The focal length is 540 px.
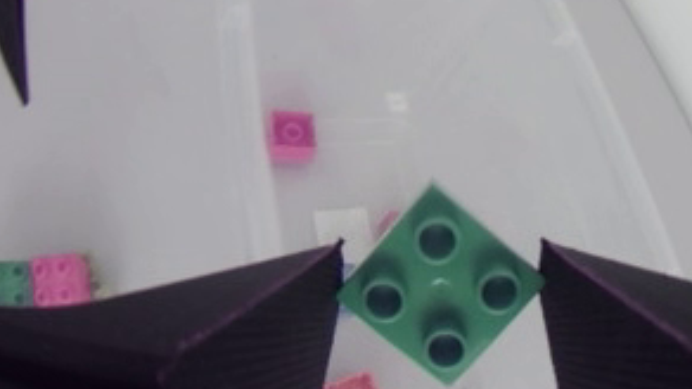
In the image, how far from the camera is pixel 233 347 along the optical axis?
2.87 inches

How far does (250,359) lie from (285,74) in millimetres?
314

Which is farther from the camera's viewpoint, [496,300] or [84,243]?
[84,243]

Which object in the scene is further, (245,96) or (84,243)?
(84,243)

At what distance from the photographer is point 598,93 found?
0.840 ft

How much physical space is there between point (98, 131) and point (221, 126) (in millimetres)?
93

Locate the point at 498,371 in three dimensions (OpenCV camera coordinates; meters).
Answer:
(0.104, 0.130, 0.364)

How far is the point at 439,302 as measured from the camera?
123mm

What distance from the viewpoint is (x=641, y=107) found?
528 mm

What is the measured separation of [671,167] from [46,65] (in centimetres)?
60.3

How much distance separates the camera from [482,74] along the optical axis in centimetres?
33.5

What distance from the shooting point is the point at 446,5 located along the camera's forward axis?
1.063 ft

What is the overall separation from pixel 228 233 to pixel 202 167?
2.01 inches

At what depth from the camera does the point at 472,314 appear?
122 mm

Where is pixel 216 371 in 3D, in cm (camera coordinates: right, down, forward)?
(-1.8, 2.4, 6.8)

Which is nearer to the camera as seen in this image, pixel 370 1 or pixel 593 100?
pixel 593 100

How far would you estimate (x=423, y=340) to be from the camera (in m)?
0.122
